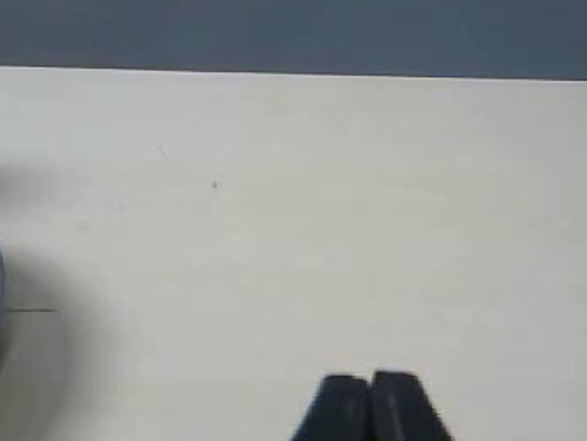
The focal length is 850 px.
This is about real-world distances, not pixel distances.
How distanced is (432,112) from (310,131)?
0.317ft

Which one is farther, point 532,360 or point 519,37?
point 519,37

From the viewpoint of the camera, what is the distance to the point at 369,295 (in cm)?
44.3

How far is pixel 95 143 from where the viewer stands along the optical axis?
586 millimetres

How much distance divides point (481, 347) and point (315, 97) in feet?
0.965

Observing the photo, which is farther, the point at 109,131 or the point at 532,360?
the point at 109,131

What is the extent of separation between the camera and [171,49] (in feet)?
2.984

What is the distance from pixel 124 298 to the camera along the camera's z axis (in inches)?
17.55

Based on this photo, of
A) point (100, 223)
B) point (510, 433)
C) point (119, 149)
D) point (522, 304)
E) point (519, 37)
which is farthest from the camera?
point (519, 37)

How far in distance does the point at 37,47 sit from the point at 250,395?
0.633m

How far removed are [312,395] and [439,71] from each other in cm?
61.0

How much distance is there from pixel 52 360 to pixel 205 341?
6.9 cm

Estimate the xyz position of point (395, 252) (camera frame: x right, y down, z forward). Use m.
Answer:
(0.057, 0.018, 0.475)

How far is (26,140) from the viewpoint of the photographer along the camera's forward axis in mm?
589

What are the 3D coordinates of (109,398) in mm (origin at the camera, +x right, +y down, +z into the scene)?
(-80, 78, 387)

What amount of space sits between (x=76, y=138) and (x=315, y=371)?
10.98 inches

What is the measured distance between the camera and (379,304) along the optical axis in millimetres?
438

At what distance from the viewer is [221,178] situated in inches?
21.48

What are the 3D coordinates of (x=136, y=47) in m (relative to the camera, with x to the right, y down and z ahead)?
(-0.163, -0.182, 0.908)

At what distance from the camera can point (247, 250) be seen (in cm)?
47.9

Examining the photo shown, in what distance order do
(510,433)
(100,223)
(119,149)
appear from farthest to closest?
1. (119,149)
2. (100,223)
3. (510,433)

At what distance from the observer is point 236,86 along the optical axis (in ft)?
2.171

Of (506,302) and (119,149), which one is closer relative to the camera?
(506,302)
